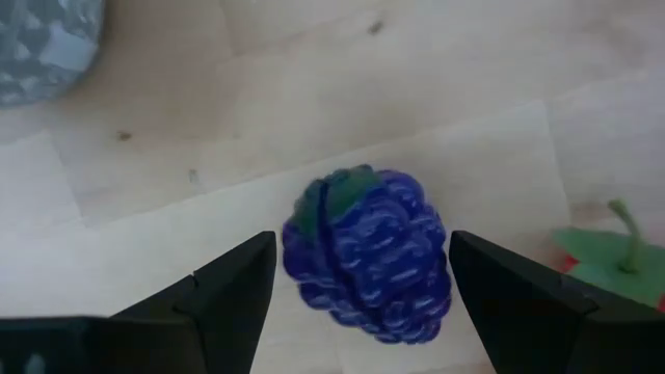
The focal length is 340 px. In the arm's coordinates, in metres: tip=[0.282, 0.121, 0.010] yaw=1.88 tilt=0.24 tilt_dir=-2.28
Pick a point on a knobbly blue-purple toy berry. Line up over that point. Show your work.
Knobbly blue-purple toy berry: pixel (370, 255)
Spot straight below the gripper: (366, 248)
Offset right in the image ≈ 0.001 m
Offset up in the image ≈ 0.004 m
Image right, in the arm's axes = (cos(yaw), sin(yaw)) = (cos(1.88), sin(1.88)) = (-0.304, 0.953)
Image up, in the arm's axes = (-sin(yaw), cos(yaw)) = (-0.953, -0.304)
Move = offset right * image right + offset up * image up = 0.001 * (-0.304, 0.953) + 0.004 * (-0.953, -0.304) = (-0.004, 0.000) m
New position = tip + move = (0.282, 0.121) + (-0.004, 0.000) = (0.278, 0.121) m
Distance to move = sqrt((-0.004)^2 + 0.000^2) = 0.004 m
Lined up before the move (within 0.02 m)? 0.004 < 0.02, so yes
